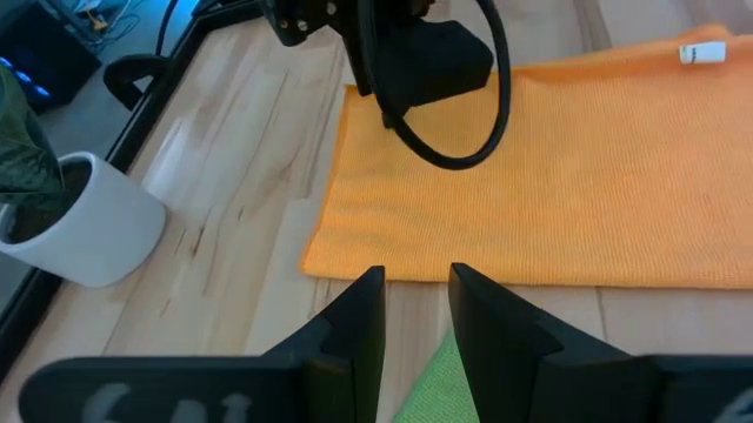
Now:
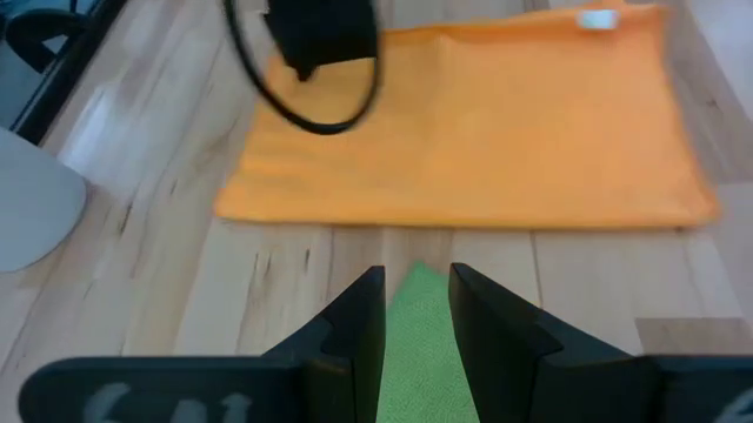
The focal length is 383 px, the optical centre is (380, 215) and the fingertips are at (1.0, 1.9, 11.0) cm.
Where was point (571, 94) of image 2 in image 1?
[666, 134]
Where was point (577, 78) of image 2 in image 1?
[675, 115]
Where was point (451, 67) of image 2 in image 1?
[534, 112]
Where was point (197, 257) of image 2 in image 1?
[262, 282]
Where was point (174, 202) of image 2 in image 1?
[242, 227]
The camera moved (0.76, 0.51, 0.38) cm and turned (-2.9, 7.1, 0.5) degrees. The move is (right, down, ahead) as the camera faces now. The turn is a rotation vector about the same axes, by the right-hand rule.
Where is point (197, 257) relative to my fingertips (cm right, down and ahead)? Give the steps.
Match in image 1: (262, 282)
Lens distortion: small, but there's too little parallax to triangulate reliably
Estimated depth ≈ 26.7 cm
Right of the camera ≈ -12.9 cm
Down from the camera ≈ 3.0 cm
From the fingertips = (right, down, depth) - fingertips = (-12.9, 3.0, 26.7) - (1.0, 1.9, 11.0) = (-13.9, 1.1, 15.7) cm
Between the fingers? no
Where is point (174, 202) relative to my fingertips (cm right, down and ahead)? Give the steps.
Match in image 1: (242, 227)
Lens distortion: small
Corrected for the turn = (242, 227) rotated by (2.9, -7.1, -0.5) degrees = (186, 209)
Parallax in x = 186 - 174 = 12 px
Pixels from centre = 186 - 380 = -194 px
Depth = (focal length · move right - pixels from centre · move ahead) / parallax = (383 · 0.76 - (-194) · 0.38) / 12 = (291.08 - (-73.72)) / 12 = 364.8 / 12 = 30.4 cm
Right of the camera ≈ -16.5 cm
Down from the camera ≈ -1.0 cm
From the fingertips = (right, down, depth) - fingertips = (-16.5, -1.0, 30.4) - (1.0, 1.9, 11.0) = (-17.5, -2.9, 19.4) cm
Between the fingers? no
